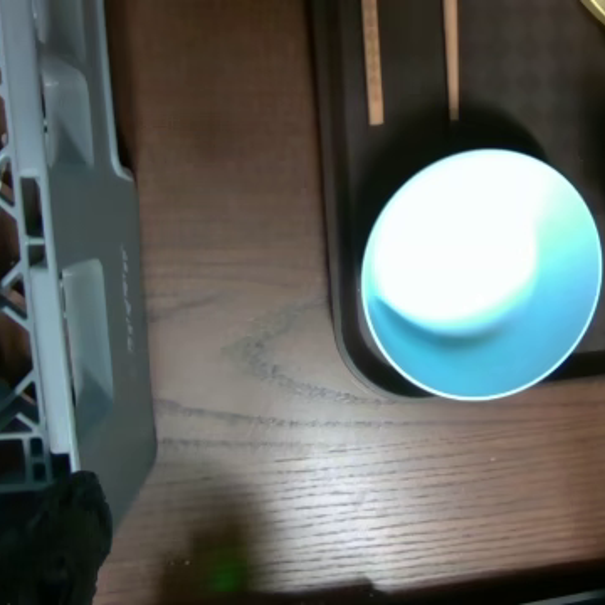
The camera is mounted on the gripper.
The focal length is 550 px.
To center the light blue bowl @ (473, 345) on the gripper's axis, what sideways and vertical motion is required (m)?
Right: 0.064 m, down: 0.081 m
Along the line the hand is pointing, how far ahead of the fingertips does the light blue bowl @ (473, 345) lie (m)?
0.191 m
